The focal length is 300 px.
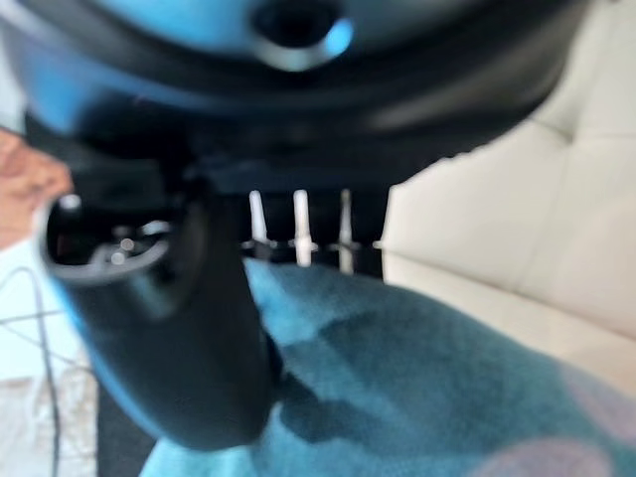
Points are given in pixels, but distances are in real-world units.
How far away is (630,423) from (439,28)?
0.129 m

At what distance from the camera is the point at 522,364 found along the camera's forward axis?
0.105 metres

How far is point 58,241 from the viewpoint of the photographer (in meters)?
0.062

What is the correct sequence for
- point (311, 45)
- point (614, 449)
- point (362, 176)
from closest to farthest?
point (311, 45)
point (362, 176)
point (614, 449)

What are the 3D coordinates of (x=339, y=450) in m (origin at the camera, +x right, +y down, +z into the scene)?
(0.007, 0.063, 0.094)

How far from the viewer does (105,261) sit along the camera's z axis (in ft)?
0.201

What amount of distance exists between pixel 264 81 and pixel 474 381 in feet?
0.351

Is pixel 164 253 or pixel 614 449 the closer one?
pixel 164 253

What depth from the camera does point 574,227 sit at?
276 millimetres

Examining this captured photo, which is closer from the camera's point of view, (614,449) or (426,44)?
(426,44)

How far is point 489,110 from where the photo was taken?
5.5 cm

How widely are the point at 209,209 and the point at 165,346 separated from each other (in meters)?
0.033

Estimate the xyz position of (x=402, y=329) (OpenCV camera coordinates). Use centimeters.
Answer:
(3.1, 2.9, 10.9)

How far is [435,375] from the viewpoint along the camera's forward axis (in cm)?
10.1

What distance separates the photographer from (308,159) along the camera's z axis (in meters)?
0.061

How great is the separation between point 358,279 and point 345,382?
0.040 m

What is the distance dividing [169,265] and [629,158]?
0.386 meters

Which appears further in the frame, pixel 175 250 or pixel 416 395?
pixel 416 395

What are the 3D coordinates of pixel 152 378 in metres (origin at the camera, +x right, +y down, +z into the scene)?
(-0.039, 0.031, 0.072)

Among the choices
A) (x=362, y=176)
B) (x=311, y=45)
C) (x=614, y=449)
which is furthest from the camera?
(x=614, y=449)

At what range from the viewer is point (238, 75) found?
0.048m

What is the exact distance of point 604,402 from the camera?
0.098 meters

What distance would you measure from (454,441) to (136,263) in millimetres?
101
